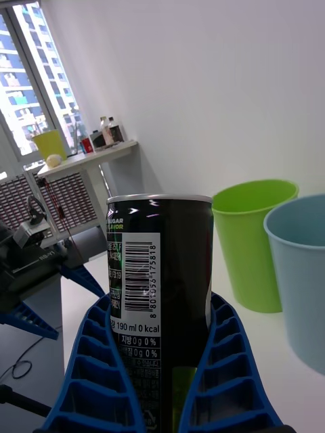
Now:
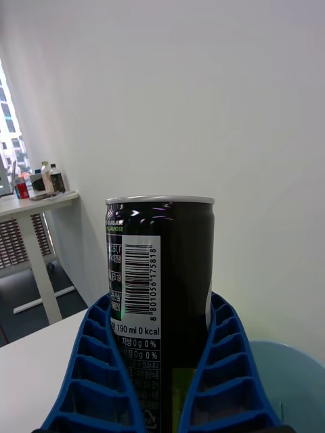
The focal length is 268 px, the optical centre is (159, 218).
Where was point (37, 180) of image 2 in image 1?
[97, 136]
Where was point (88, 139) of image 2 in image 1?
[143, 80]
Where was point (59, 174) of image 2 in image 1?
[117, 127]
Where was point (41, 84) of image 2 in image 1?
[92, 38]
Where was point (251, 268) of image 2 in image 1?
[313, 156]
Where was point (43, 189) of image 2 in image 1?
[104, 143]
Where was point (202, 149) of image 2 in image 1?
[260, 49]
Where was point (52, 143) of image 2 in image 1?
[108, 98]
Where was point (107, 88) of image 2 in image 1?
[161, 18]
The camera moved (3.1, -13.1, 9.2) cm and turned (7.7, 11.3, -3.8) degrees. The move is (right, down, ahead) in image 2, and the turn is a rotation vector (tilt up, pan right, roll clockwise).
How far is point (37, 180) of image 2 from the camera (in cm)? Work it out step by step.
In image 1: (97, 136)
Lens distortion: small
Without the rotation = (97, 136) rotated by (-7.7, -11.3, 3.8) degrees = (46, 164)
Shift in y = 164 - 180 = -16 px
Pixels from centre = 164 - 218 = -54 px
Depth = (focal length · move down - pixels from centre · move ahead) / shift = (268 · (-13.1) - (-54) · 9.2) / (-16) = (-3510.8 - (-496.8)) / (-16) = -3014 / (-16) = 188.4 cm
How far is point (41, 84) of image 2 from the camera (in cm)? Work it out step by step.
In image 1: (92, 38)
Lens distortion: too large to triangulate
Depth by eye ≈ 156.1 cm
